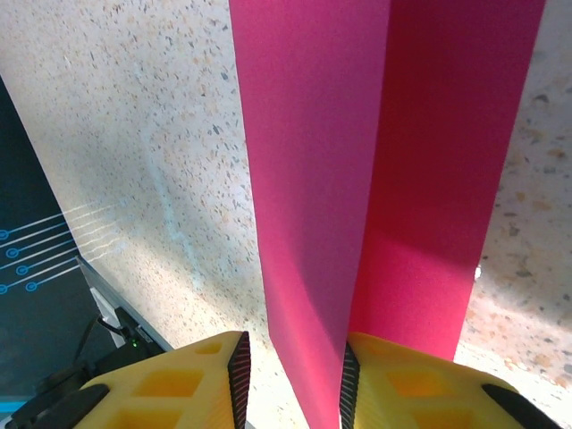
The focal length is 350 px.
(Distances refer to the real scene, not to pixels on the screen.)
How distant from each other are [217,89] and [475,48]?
0.104 meters

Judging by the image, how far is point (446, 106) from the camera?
75mm

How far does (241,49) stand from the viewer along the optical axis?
0.403ft

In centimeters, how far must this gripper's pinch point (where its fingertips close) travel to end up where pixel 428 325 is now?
4.4

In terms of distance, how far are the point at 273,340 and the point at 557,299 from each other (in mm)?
146

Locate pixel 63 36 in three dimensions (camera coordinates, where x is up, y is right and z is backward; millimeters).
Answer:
(133, -164, -253)

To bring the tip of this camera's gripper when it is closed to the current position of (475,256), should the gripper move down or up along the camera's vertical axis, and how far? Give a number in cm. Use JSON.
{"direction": "up", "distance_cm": 2.4}

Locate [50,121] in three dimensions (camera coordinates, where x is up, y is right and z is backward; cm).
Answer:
(10.9, -26.7, -39.0)

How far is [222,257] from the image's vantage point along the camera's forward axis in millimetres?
209

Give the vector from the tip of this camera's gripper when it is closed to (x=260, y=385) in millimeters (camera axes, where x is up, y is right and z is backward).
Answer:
(-84, -20, -154)

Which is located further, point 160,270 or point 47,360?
point 47,360

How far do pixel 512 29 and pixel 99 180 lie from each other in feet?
1.156

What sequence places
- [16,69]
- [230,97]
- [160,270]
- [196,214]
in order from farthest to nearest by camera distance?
[16,69] > [160,270] > [196,214] > [230,97]

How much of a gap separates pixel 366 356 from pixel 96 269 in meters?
0.589

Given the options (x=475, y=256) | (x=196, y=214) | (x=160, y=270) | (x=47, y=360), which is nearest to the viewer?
(x=475, y=256)

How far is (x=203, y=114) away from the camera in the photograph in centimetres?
16.3

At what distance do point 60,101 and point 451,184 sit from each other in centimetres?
36.8

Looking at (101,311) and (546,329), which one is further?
(101,311)

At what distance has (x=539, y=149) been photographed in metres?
0.075

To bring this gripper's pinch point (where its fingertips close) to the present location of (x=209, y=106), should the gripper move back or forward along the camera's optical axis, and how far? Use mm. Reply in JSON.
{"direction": "forward", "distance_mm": 64}

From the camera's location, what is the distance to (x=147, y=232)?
29.2 cm

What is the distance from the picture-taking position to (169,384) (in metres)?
0.070

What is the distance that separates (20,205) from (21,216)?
21 mm

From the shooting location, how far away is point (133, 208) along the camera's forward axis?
29.4cm

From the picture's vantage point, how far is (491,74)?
0.072m

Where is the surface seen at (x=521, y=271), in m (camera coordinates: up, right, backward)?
(-0.013, 0.059, -0.088)

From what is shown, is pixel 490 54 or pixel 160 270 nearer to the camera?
pixel 490 54
